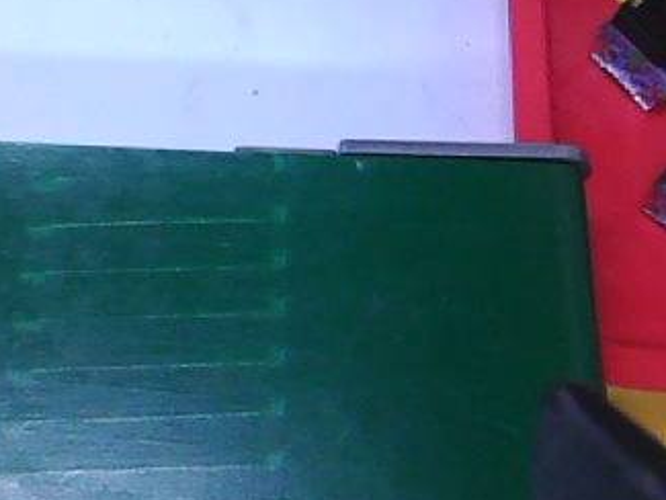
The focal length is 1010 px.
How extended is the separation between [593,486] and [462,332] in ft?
0.659

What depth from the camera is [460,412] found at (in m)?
0.295

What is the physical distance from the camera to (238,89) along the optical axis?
39.7 cm

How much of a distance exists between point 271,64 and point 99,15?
2.93 inches

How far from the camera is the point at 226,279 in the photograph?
300 millimetres

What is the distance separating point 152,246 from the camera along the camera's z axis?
30.1cm

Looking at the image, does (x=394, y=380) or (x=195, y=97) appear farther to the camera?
(x=195, y=97)

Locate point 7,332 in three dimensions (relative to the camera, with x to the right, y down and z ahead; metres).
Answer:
(-0.095, 0.024, 0.288)

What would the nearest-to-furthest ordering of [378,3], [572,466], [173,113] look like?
[572,466] < [173,113] < [378,3]

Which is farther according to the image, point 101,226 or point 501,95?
point 501,95

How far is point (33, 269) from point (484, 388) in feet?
0.446

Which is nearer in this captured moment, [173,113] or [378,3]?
[173,113]

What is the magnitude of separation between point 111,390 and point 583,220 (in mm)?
151

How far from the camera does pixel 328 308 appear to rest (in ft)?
0.986

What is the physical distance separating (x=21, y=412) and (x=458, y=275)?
0.133 meters

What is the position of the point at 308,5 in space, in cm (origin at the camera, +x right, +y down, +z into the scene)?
(-1.0, -10.1, 41.4)

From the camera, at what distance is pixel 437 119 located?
40.0 cm

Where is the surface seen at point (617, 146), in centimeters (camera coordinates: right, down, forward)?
(10.9, -4.0, 40.2)

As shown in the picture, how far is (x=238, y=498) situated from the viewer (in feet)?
0.920

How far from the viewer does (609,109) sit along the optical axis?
40.7 cm

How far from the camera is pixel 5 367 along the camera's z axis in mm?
285

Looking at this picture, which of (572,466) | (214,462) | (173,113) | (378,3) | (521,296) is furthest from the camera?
(378,3)

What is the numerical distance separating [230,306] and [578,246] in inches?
4.21
